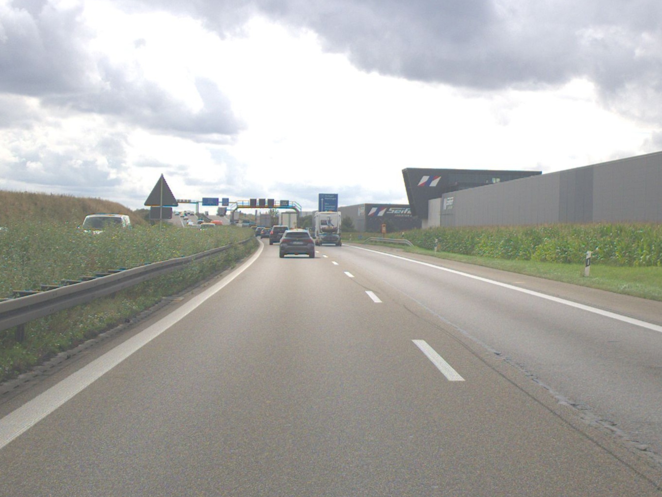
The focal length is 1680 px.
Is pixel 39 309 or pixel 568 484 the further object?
pixel 39 309

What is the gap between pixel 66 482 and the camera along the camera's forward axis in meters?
10.1

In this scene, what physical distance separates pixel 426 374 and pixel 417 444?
5.67 m

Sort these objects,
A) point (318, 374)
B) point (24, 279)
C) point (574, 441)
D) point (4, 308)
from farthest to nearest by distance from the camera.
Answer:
1. point (24, 279)
2. point (318, 374)
3. point (4, 308)
4. point (574, 441)

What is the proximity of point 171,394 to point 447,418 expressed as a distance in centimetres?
294

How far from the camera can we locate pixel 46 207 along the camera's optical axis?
98.8 feet

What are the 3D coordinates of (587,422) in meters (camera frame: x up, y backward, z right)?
(-1.37, -13.45, 2.05)

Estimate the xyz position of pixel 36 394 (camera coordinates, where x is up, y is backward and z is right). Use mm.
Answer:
(-1338, -15486, -2715)

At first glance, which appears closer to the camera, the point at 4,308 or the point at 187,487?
the point at 187,487

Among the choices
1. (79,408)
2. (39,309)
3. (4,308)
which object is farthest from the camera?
(39,309)

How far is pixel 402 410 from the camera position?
1412 cm

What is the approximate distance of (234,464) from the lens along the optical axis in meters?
10.9

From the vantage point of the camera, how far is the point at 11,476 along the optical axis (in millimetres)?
10352

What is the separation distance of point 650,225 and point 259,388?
5255 centimetres

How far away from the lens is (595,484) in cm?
1005

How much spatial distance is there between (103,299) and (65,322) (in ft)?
13.4

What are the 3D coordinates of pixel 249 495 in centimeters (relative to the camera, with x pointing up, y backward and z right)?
(-141, -968, -47)

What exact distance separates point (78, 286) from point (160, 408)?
26.5 feet

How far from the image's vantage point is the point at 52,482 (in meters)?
10.1

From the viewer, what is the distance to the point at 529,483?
10.1 metres

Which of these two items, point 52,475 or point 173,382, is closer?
point 52,475

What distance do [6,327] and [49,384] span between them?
2.40 ft

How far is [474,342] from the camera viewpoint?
73.4 ft
